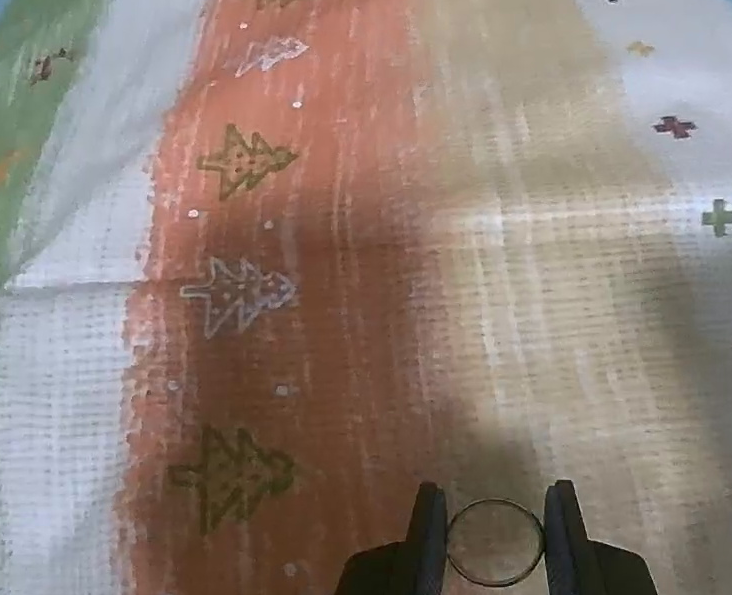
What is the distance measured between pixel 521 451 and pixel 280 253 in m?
0.113

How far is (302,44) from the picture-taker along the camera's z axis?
0.292 m

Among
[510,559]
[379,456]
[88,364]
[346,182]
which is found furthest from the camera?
[346,182]

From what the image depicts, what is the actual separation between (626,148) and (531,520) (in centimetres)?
16.2

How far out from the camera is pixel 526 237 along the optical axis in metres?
0.225

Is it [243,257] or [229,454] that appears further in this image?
[243,257]

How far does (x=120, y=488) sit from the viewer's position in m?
0.188

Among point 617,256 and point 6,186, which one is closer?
point 617,256

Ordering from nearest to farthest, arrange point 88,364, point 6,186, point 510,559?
point 510,559
point 88,364
point 6,186

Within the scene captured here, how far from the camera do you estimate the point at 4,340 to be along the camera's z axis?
22.1 centimetres

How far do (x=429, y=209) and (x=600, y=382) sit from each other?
3.62 inches

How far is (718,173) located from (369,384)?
17.4 centimetres

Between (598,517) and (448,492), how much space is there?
48mm

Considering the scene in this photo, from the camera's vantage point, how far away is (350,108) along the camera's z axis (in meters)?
0.267

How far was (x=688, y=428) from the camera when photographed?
0.184 meters

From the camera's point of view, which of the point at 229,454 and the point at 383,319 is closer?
the point at 229,454

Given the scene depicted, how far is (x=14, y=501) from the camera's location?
18.9 centimetres

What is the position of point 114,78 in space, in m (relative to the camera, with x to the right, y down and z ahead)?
(-0.139, -0.117, 0.297)

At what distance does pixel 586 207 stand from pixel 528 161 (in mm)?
32

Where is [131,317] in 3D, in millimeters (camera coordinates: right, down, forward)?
(-89, 6, 221)

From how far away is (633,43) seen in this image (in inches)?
11.06

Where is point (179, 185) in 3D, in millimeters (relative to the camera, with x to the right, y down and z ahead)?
(-80, -48, 251)

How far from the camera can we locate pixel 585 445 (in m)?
0.185
